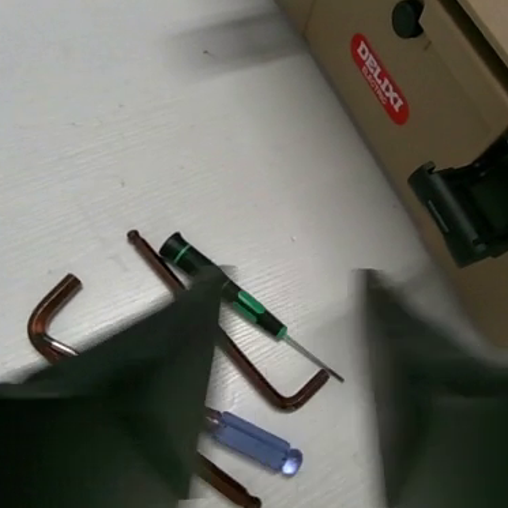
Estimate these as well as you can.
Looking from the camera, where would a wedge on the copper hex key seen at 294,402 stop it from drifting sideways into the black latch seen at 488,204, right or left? right
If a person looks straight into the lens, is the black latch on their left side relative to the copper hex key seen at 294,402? yes
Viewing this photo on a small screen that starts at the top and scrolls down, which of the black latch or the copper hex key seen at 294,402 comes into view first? the black latch
